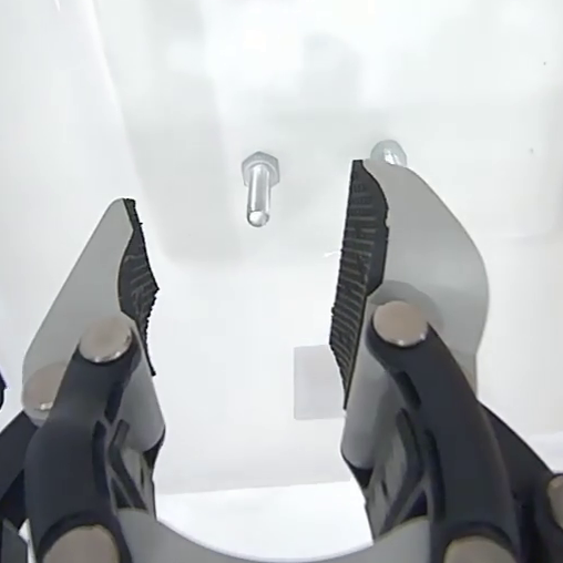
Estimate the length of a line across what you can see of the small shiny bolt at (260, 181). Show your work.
Physical size ≈ 2.8 cm
Edge pixels: (260, 152), (260, 226)
Size in the image = 226 - 152 = 74 px
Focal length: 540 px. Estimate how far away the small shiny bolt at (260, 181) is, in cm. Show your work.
Distance from the camera = focal length · physical size / size in the image = 540 · 2.8 / 74 = 20.4 cm
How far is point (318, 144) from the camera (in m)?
0.202
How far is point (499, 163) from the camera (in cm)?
20.5
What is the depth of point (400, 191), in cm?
11.2
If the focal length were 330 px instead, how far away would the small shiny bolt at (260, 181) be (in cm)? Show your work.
Distance from the camera = focal length · physical size / size in the image = 330 · 2.8 / 74 = 12.5 cm
